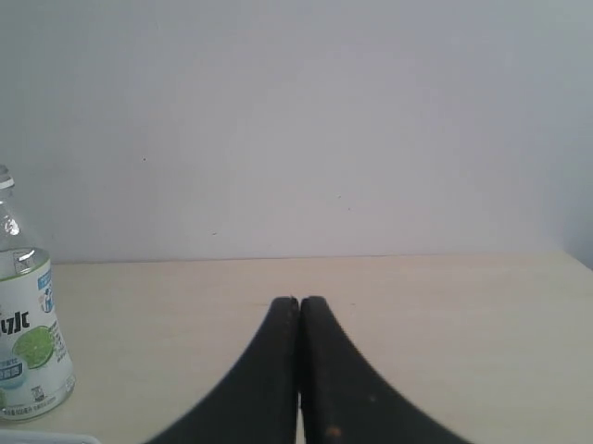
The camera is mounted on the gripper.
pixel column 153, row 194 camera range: 69.7 cm
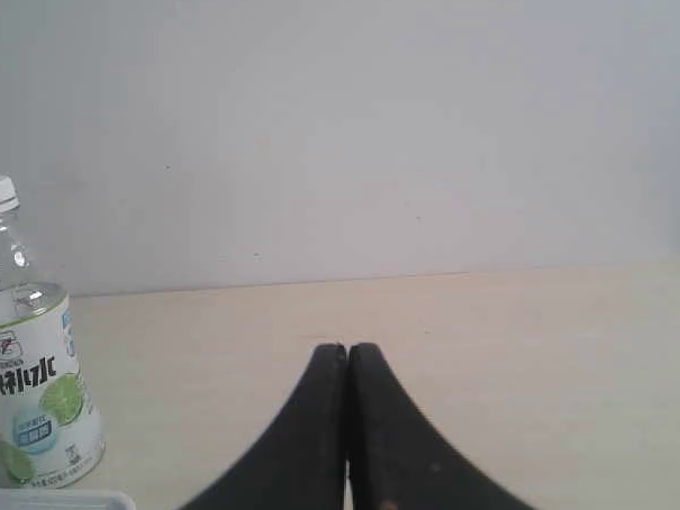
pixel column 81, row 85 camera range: 63.1 cm
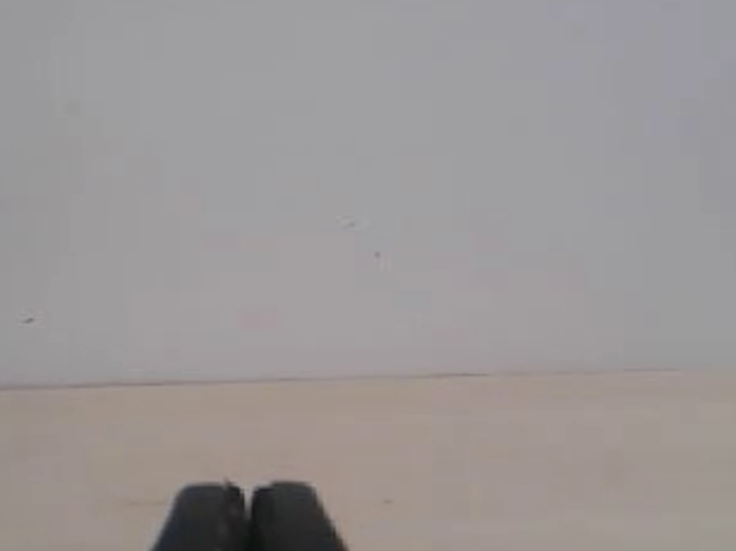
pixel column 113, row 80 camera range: 65.4 cm
